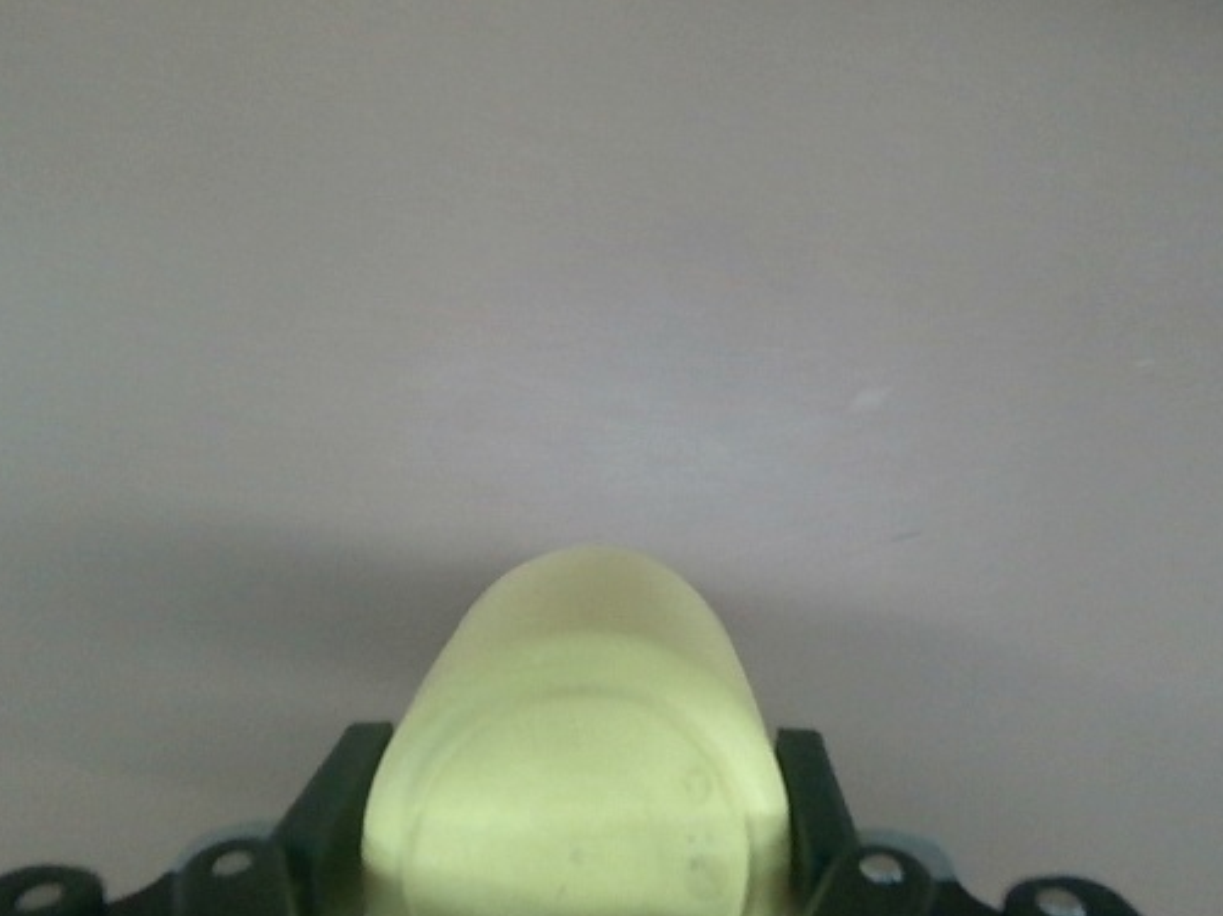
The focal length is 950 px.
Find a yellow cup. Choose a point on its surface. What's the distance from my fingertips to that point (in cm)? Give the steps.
Where the fingertips would meet: at (590, 772), depth ≈ 16.4 cm
Yellow cup: at (574, 851), depth ≈ 11.6 cm
Forward = object depth - fingertip depth = 11.6 - 16.4 = -4.8 cm
Right of the fingertips ≈ 0.1 cm
Down from the fingertips ≈ -0.8 cm
Total distance = √(forward² + right² + down²) = √((-4.8)² + 0.1² + (-0.8)²) = 4.9 cm
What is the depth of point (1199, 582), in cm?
29.7
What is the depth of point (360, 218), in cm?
29.9
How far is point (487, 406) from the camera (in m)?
0.294
